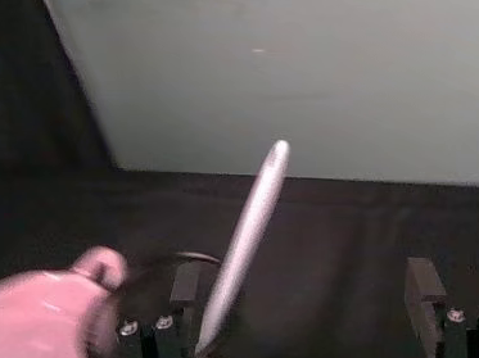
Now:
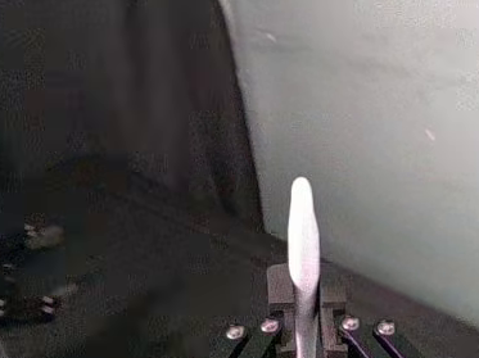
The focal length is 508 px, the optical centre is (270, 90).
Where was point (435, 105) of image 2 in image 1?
[254, 19]
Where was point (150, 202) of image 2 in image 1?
out of view
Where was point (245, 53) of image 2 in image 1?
[66, 20]
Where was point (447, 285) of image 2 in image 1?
hidden
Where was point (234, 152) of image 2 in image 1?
[78, 126]
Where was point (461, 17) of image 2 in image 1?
out of view
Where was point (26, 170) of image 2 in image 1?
out of view
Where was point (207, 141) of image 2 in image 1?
[46, 122]
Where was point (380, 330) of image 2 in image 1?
on the gripper
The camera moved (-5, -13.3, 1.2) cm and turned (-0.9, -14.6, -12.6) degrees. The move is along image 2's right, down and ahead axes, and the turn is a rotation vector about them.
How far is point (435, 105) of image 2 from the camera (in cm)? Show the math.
Match in image 1: (254, 19)
Lens distortion: small
Without the rotation = (254, 19) rotated by (0.9, 14.6, 12.6) degrees = (402, 21)
Shift in y = 21 − 105 = -84 px
Pixels from centre = 21 − 90 = -69 px
Depth = (focal length × move down − pixels from centre × move ahead) / shift = (508 × (-13.3) − (-69) × 1.2) / (-84) = (-6756.4 − (-82.8)) / (-84) = -6673.6 / (-84) = 79.4 cm
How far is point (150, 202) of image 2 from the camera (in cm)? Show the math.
Match in image 1: out of view, so can't triangulate
Depth by eye ≈ 80.3 cm
